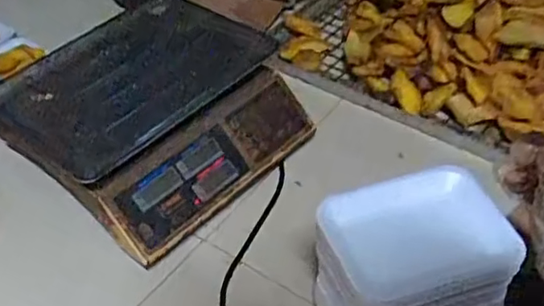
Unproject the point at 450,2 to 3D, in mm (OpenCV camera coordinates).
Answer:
(258, -219, 935)

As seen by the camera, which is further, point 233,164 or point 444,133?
point 444,133

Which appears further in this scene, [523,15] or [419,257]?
[523,15]

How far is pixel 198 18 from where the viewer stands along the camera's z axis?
2.815ft

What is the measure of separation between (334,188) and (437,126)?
177 millimetres

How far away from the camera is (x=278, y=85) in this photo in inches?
32.63

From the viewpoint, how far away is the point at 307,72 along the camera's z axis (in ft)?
3.177

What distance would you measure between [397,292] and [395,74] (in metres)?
0.454

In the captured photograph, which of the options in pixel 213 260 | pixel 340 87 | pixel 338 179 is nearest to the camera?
pixel 213 260

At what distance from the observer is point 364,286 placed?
52.9 centimetres

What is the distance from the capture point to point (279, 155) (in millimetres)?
811

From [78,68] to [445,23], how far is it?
1.740ft

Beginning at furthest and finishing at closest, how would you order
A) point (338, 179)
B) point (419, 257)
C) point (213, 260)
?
point (338, 179) > point (213, 260) > point (419, 257)

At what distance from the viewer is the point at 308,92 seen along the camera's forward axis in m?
0.925

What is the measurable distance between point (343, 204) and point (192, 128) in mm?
265

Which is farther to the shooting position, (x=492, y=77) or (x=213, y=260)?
(x=492, y=77)

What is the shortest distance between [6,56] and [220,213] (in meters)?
0.510

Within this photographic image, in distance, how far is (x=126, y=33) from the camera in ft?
2.775

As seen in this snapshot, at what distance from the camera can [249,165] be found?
31.22 inches

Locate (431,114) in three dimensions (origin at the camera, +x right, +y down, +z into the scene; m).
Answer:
(0.224, -0.053, 0.891)

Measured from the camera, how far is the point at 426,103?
896mm

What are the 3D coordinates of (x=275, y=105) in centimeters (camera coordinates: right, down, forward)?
(0.3, -6.4, 82.6)

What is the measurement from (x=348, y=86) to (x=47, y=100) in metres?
0.450
